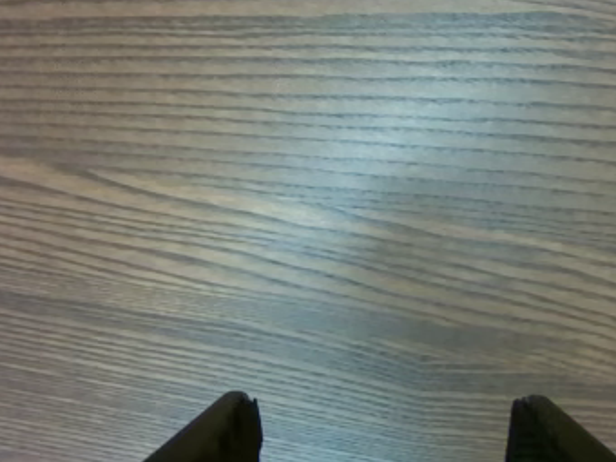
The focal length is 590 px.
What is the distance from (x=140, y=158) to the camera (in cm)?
33.0

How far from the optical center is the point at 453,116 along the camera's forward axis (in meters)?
0.30

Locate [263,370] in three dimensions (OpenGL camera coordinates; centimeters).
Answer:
(-2.3, -7.6, -32.9)

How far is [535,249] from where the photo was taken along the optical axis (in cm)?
30.2

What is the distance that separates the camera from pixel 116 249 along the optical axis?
1.101 feet

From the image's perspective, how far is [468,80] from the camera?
30.1 cm

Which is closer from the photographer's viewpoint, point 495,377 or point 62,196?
point 495,377

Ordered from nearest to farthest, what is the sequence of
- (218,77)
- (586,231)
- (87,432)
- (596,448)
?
(596,448) < (586,231) < (218,77) < (87,432)

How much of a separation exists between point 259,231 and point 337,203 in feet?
0.15

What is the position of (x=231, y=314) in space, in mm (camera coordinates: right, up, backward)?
(-40, -45, -329)

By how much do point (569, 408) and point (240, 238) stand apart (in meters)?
0.20

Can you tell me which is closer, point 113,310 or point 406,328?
point 406,328

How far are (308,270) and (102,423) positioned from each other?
143 mm

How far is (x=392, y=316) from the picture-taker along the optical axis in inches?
12.45

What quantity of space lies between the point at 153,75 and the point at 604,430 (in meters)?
0.31

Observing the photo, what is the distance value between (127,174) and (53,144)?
44 millimetres

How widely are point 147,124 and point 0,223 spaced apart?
0.324ft

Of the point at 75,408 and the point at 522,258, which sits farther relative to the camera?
the point at 75,408

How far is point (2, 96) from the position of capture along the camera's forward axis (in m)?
0.34

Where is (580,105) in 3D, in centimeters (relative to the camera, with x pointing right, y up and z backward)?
(14.4, 6.6, -29.3)

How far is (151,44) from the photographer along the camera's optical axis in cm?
32.4

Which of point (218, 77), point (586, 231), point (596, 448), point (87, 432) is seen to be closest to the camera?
point (596, 448)

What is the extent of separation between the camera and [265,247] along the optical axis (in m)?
0.32
